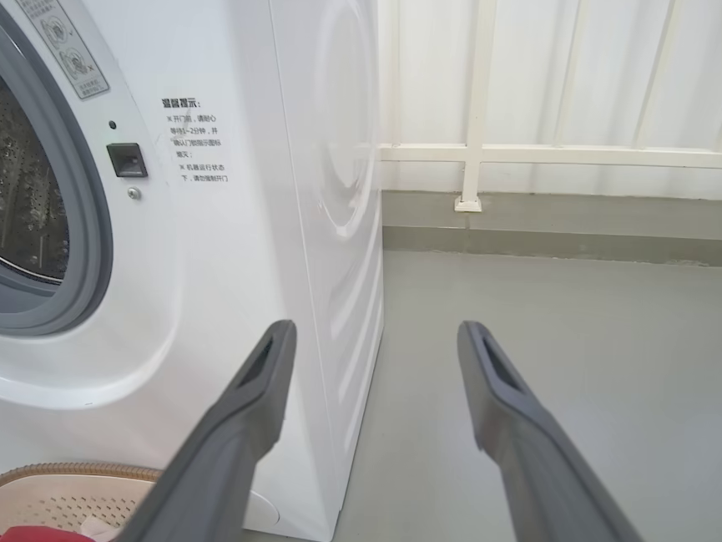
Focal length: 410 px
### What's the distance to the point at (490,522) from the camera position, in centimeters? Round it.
The camera is 49 cm from the point at (490,522).

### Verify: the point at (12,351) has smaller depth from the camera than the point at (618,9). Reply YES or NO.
YES.

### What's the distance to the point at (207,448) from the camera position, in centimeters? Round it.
Around 6 cm.

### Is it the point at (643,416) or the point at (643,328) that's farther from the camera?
The point at (643,328), by depth.

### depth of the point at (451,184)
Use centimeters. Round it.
Its depth is about 110 cm.

